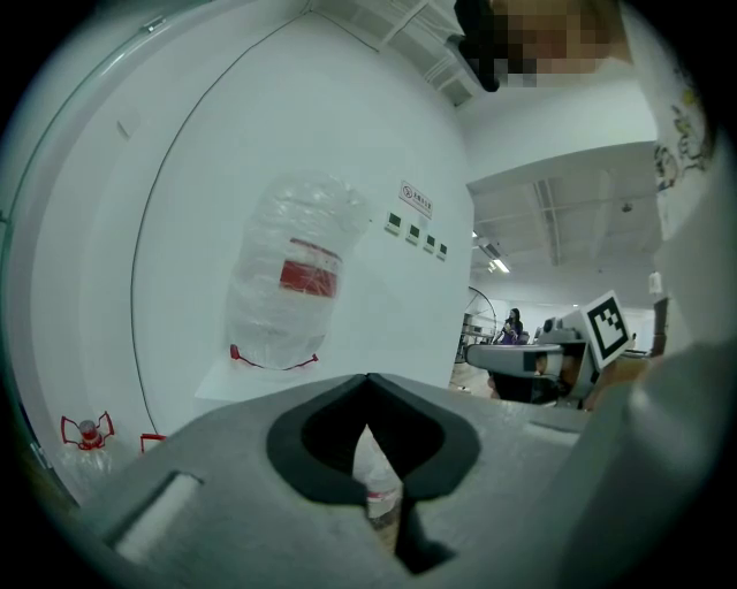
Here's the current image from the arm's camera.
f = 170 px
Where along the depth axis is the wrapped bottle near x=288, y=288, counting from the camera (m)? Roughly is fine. The camera is 0.31 meters from the wrapped bottle near x=288, y=288.
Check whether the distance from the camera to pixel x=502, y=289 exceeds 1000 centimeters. nope
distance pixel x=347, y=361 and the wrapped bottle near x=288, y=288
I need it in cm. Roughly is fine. Close to 48 centimeters.
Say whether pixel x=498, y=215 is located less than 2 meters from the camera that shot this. nope
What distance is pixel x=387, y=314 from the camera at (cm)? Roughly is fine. I'd say 79 centimeters.
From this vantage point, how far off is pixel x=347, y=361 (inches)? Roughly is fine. It's roughly 27 inches from the lens.
